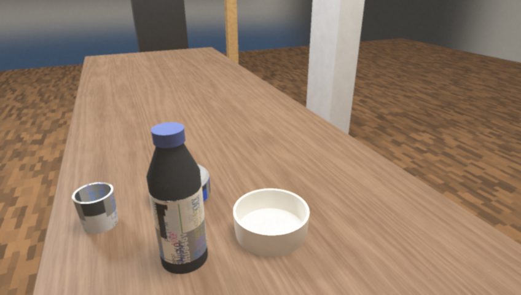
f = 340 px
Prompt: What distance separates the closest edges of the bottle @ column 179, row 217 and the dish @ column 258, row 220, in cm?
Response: Roughly 4 centimeters.

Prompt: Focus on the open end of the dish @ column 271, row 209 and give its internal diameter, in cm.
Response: Roughly 9 centimeters.

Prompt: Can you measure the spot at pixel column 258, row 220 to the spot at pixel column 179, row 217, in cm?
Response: Roughly 13 centimeters.

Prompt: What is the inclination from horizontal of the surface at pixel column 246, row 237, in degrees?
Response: Roughly 88 deg.

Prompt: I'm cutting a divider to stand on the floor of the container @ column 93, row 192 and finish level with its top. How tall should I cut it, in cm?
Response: Roughly 4 centimeters.

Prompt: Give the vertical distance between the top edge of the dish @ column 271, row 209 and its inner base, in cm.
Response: Roughly 3 centimeters.

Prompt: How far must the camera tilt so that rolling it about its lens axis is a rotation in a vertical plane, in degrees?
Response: Roughly 26 deg.

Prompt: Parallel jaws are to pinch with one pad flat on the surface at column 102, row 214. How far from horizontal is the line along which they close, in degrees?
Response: Roughly 3 deg.

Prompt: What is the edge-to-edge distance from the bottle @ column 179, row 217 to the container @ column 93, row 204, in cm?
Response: Roughly 8 centimeters.

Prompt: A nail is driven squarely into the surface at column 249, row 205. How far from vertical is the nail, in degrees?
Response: Roughly 87 deg.

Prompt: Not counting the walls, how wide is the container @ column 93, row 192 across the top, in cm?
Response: Roughly 4 centimeters.

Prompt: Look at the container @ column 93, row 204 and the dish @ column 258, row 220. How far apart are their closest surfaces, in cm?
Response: Roughly 15 centimeters.

